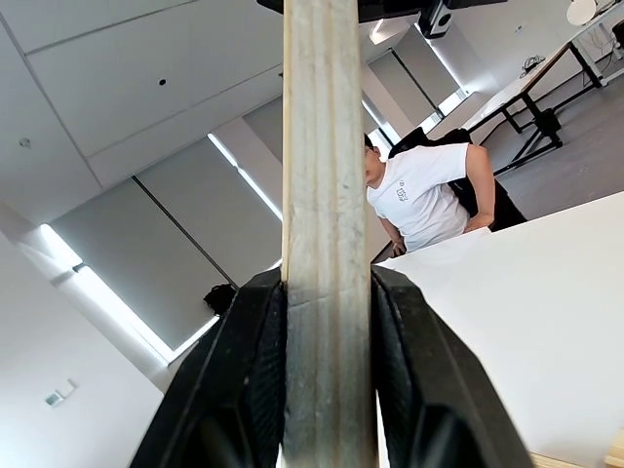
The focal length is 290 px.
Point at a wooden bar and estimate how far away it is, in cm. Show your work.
Pixel: (326, 270)
Edges: (282, 234), (363, 233)
Size in the image = sqrt((363 - 282)**2 + (234 - 233)**2) = 81 px
Actual size ~ 2.3 cm
Depth = focal length * actual size / size in the image = 290 * 2.3 / 81 = 8.2 cm
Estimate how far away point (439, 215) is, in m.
1.303
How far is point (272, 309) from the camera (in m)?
0.069
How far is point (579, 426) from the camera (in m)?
0.306
